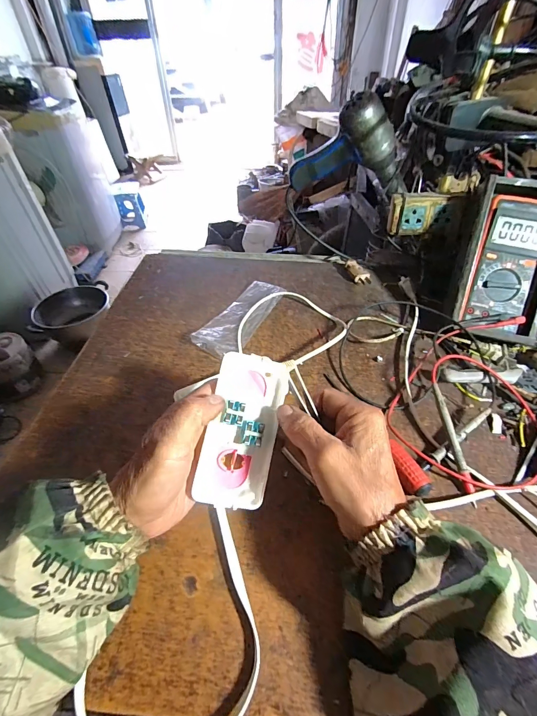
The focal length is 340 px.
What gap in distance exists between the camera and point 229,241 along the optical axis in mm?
2118

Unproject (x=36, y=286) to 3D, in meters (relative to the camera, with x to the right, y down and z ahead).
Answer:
(-1.005, -0.308, 1.467)

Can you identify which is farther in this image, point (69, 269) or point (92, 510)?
point (69, 269)

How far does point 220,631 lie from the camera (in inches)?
9.85

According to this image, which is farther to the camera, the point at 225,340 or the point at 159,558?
the point at 225,340

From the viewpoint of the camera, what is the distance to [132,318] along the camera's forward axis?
1.609ft

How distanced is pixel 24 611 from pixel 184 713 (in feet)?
0.407

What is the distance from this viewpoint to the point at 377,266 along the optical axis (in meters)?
0.624

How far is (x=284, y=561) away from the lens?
286mm

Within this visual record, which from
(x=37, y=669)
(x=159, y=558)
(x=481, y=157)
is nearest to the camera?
(x=37, y=669)

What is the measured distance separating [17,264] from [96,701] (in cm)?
158.2

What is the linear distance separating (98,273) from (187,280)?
1.738 m

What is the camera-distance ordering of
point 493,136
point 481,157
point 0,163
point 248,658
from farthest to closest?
1. point 0,163
2. point 481,157
3. point 493,136
4. point 248,658

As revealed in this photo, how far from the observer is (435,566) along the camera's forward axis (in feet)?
0.651

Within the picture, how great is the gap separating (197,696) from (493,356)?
1.561 feet

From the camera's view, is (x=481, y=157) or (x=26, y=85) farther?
(x=26, y=85)

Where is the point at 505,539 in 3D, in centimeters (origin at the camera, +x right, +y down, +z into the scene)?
(21.3, 16.3, 30.6)

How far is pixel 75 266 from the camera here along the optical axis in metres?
1.994

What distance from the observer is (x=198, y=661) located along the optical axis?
0.787 ft

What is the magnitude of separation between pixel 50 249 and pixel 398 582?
1923 millimetres

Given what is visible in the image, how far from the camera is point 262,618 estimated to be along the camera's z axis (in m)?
0.259

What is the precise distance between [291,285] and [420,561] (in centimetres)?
44.1

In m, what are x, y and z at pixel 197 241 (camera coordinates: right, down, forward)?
(-0.533, -0.872, 2.537)
